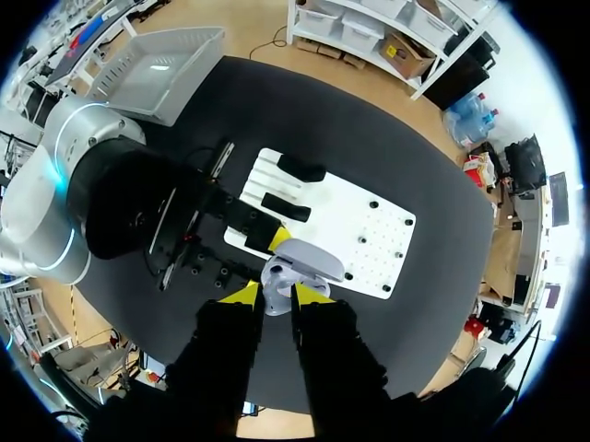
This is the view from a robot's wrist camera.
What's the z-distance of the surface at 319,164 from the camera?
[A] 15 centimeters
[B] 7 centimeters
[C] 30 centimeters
C
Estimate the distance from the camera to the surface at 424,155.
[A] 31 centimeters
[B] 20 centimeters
A
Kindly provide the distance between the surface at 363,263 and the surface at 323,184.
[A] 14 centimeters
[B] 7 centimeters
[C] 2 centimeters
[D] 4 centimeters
A
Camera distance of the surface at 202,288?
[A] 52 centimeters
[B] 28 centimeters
B
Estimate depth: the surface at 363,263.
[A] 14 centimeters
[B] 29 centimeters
B
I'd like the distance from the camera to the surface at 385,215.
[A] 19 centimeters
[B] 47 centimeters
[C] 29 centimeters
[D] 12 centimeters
C
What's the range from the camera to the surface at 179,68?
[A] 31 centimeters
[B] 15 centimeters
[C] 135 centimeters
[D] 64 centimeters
A
